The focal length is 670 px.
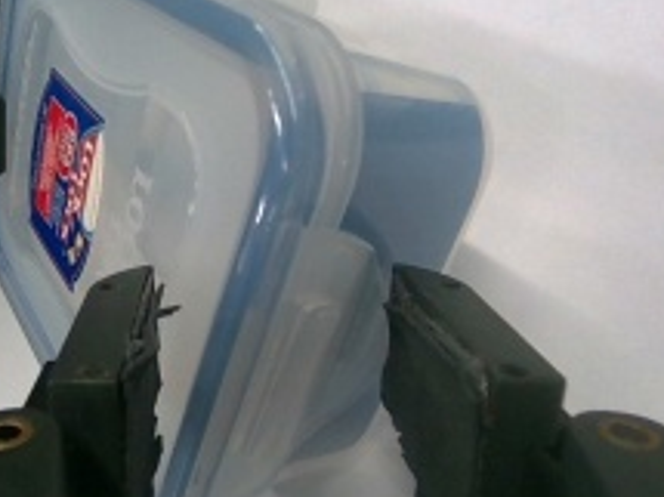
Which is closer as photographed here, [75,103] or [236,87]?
[236,87]

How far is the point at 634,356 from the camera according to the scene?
132mm

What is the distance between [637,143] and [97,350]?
123 mm

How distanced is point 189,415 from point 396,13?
15.2 cm

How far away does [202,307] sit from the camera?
0.086 m

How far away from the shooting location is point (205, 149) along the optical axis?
3.57 inches

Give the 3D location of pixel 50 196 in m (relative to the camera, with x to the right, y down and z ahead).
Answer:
(-0.067, -0.013, 0.153)

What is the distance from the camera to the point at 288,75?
0.265 ft

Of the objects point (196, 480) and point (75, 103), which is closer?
point (196, 480)

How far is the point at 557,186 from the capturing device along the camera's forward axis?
0.155 meters

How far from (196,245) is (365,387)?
0.166 ft

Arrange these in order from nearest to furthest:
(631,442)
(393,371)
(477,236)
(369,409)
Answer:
(631,442) < (393,371) < (369,409) < (477,236)

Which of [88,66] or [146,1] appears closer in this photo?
[146,1]

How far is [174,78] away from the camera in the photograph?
0.097 m

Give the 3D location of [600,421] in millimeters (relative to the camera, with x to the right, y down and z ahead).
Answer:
(27, 18, 73)

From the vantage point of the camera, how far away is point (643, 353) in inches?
5.17

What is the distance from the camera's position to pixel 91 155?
12.8cm

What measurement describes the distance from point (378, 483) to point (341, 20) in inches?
5.49

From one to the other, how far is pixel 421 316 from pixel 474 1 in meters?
0.129

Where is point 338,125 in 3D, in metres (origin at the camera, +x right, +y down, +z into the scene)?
(0.000, -0.015, 0.083)

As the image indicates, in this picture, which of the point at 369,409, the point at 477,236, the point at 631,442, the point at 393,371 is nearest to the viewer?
the point at 631,442

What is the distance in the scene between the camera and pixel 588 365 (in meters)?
0.134

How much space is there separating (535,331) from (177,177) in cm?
8.2
